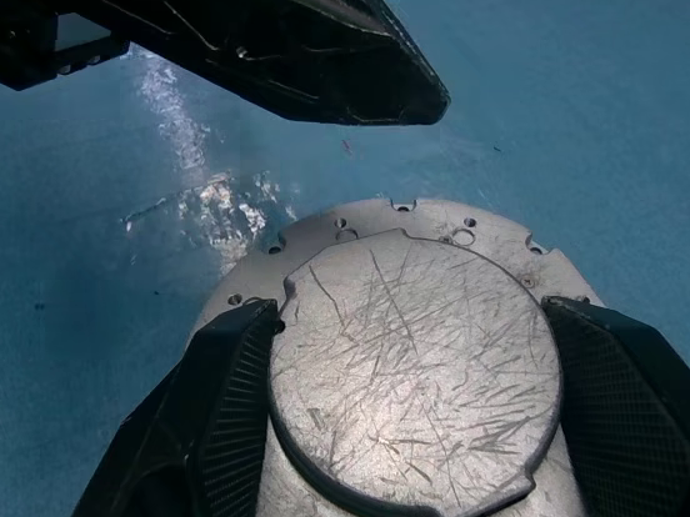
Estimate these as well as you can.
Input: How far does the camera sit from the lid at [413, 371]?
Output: 88 mm
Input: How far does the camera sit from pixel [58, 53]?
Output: 91 mm
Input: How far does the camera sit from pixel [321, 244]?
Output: 115 mm
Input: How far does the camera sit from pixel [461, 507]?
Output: 74 mm
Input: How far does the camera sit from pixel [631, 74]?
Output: 231 mm
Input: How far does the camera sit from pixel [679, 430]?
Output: 61 mm
